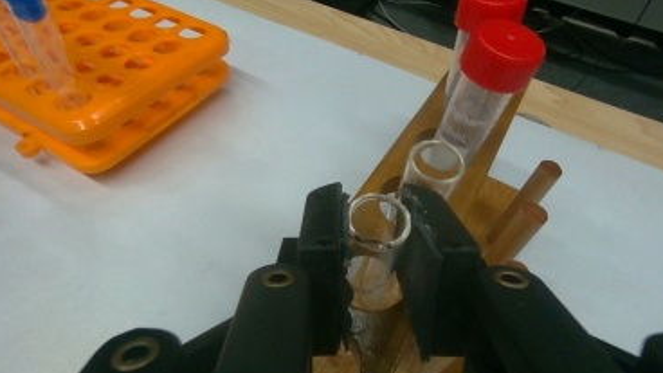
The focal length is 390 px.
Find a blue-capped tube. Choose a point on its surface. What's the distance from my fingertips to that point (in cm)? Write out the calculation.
Where the fingertips would meet: at (363, 220), depth: about 11.2 cm
Blue-capped tube: at (24, 4), depth: about 16.2 cm
Forward = object depth - fingertip depth = 16.2 - 11.2 = 5.0 cm
Right of the fingertips: about -13.7 cm
Down from the fingertips: about -8.7 cm
Distance = sqrt(forward^2 + right^2 + down^2) = sqrt(5.0^2 + (-13.7)^2 + (-8.7)^2) = 17.0 cm
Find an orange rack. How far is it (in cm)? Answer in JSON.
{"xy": [146, 51], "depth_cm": 23.9}
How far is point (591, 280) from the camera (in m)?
0.212
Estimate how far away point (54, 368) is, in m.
0.167
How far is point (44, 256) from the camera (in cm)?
19.9
